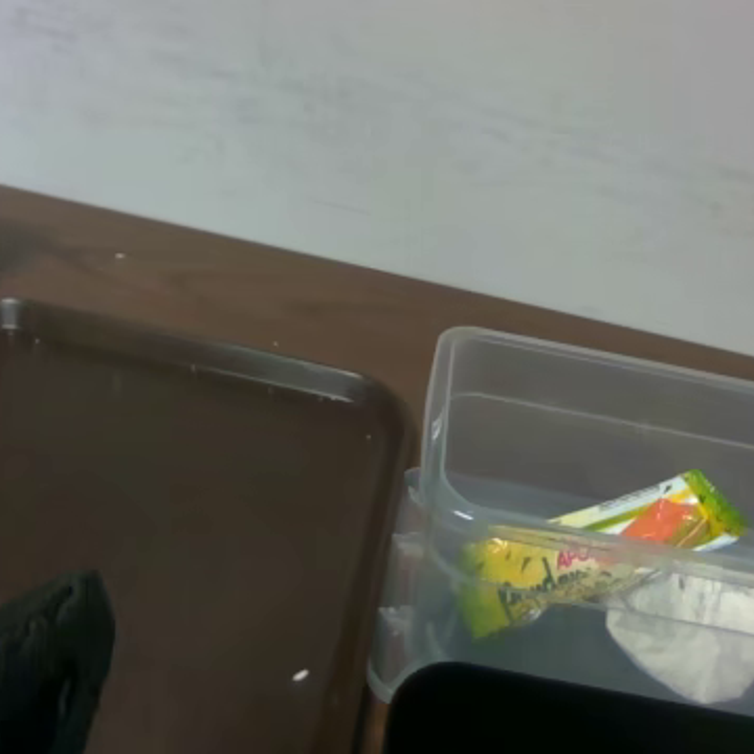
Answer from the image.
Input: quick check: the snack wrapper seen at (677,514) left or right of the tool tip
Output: right
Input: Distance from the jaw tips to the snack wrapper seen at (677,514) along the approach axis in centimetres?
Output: 19.0 centimeters
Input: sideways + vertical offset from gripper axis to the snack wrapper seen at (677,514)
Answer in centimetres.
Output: 11.3 centimeters to the right, then 12.0 centimeters down
